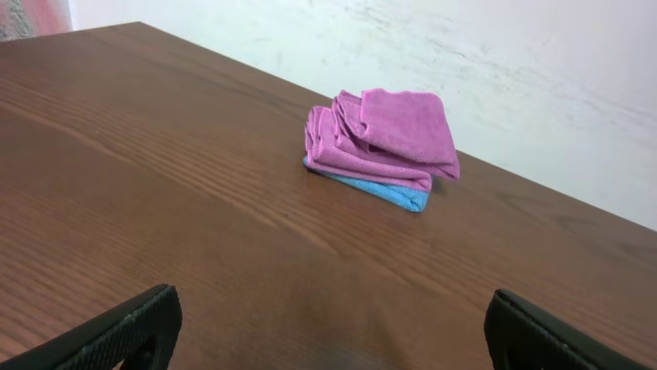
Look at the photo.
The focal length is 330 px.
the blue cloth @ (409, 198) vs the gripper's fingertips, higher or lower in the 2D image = higher
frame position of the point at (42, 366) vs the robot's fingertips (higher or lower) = lower
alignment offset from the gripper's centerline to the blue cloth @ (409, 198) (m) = right: 0.09, down: 0.12
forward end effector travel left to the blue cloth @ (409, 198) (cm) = 28
